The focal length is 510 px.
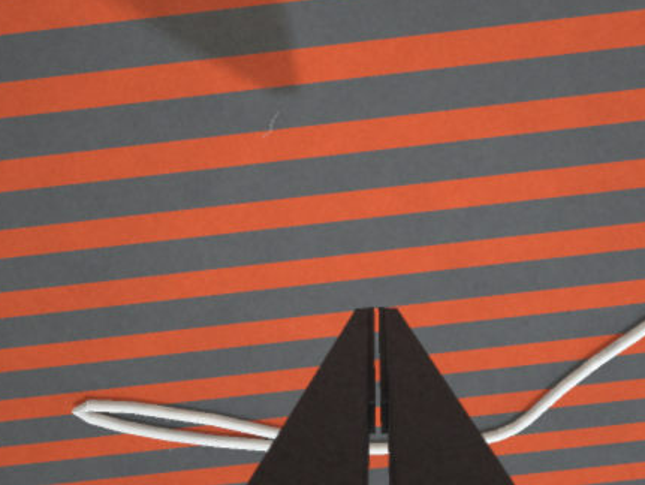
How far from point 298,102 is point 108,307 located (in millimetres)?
112

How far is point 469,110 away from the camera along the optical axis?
0.17m

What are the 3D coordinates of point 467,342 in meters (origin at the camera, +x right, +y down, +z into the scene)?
(0.061, 0.041, 0.206)

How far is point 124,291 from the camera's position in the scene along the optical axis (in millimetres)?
207

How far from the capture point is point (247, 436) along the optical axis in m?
0.24

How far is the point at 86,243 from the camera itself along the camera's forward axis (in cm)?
19.9

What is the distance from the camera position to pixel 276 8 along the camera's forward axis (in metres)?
0.16

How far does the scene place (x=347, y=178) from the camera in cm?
17.9

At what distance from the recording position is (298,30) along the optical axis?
15.9 cm

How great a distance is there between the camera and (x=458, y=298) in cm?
19.8

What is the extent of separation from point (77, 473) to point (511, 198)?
228 millimetres

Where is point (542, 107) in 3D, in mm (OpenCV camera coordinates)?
(75, -46, 162)

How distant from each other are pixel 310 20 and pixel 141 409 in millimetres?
172

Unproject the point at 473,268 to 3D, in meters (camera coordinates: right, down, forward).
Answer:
(0.059, 0.010, 0.191)

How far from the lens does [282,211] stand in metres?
0.19
